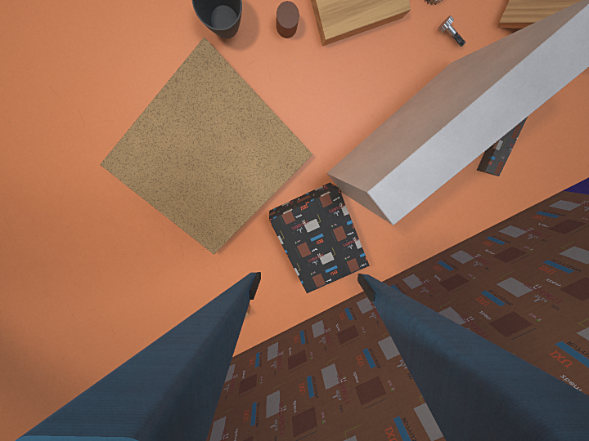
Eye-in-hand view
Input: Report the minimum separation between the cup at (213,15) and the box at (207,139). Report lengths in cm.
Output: 1.2 centimetres
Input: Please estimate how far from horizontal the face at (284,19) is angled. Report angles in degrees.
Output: 0°
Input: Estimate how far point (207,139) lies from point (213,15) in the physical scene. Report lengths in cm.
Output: 16.2 centimetres
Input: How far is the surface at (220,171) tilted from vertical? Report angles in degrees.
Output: 90°
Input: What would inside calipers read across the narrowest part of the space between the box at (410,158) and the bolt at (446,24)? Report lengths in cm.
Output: 1.9 centimetres
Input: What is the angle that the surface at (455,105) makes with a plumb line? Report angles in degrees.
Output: 0°
